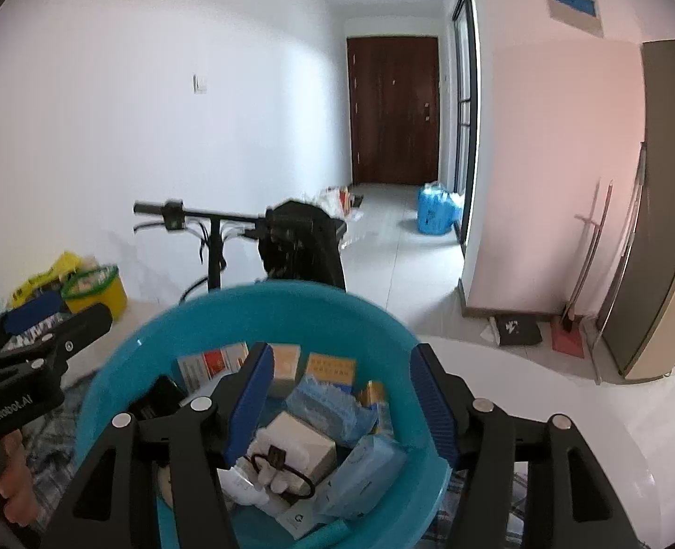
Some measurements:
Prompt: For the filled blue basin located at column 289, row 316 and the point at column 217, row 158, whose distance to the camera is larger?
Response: point at column 217, row 158

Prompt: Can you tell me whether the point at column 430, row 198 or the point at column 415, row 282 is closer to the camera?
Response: point at column 415, row 282

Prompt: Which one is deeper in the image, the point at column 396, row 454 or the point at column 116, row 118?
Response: point at column 116, row 118

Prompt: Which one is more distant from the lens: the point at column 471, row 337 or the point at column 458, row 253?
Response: point at column 458, row 253

